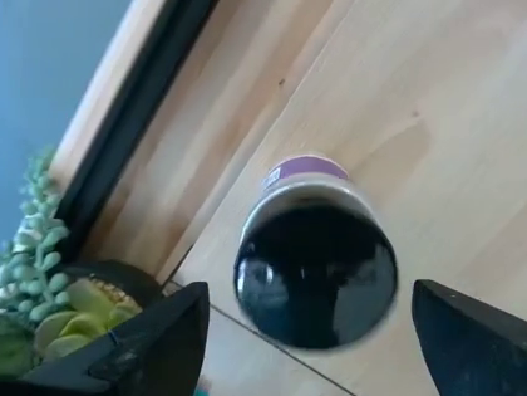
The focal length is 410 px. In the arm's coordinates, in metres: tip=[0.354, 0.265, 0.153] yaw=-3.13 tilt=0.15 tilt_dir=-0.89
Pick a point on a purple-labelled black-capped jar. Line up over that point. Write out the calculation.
Purple-labelled black-capped jar: at (314, 262)
Spot straight below the gripper: (308, 298)
Error right in the image ≈ 0.001 m
Error up in the image ≈ 0.011 m
Image right, in the arm's axes = (cos(yaw), sin(yaw)) = (cos(-3.13), sin(-3.13)) = (-1.000, -0.012)
Image up, in the arm's axes = (-sin(yaw), cos(yaw)) = (0.012, -1.000)
Move = error right × image right + error up × image up = 0.001 × (-1.000, -0.012) + 0.011 × (0.012, -1.000) = (-0.001, -0.011) m
Target = tip + move = (0.354, 0.265) + (-0.001, -0.011) = (0.353, 0.254) m
Length of the move = √((-0.001)² + (-0.011)²) = 0.011 m
Lined up before moving (within 0.02 m)? 0.011 < 0.02, so yes
